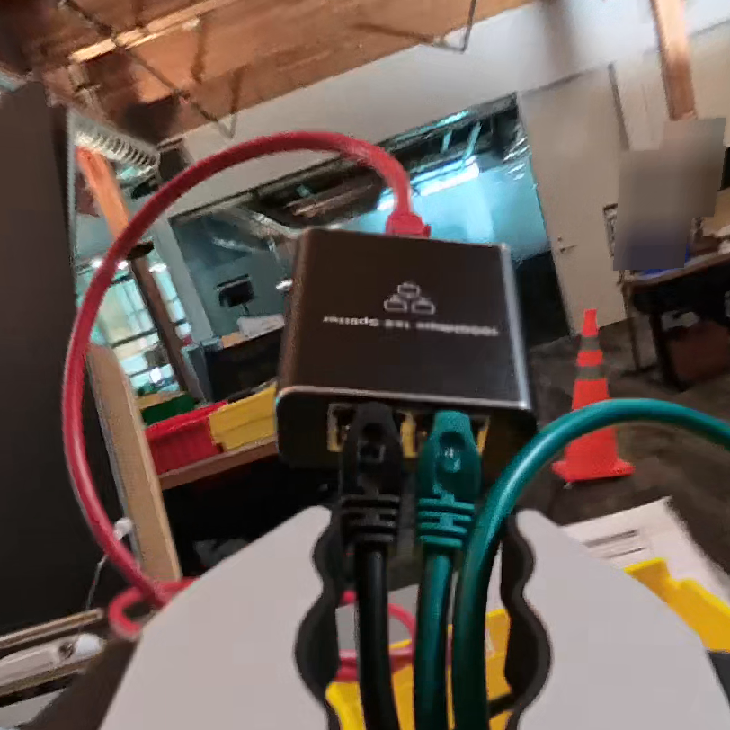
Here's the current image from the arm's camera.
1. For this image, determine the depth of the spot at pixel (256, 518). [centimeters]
About 249.7 cm.
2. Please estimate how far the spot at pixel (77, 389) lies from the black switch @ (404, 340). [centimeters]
About 15.0 cm.
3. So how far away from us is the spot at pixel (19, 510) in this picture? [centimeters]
About 51.7 cm.
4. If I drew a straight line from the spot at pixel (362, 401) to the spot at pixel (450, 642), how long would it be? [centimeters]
About 5.1 cm.
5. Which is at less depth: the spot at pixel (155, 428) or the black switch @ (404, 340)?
The black switch @ (404, 340).
